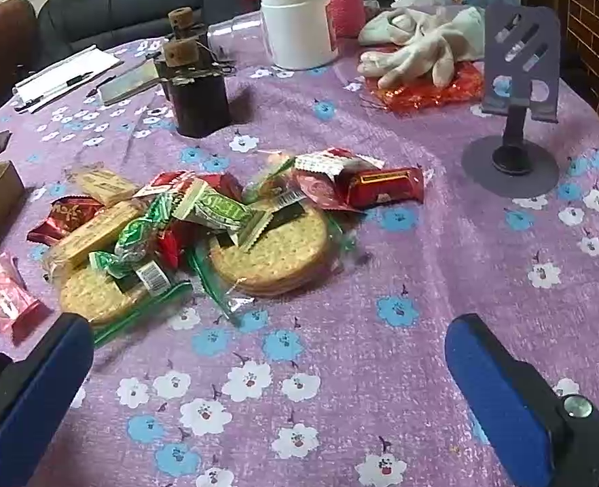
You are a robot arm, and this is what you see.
the purple phone stand camera range: 0.25m
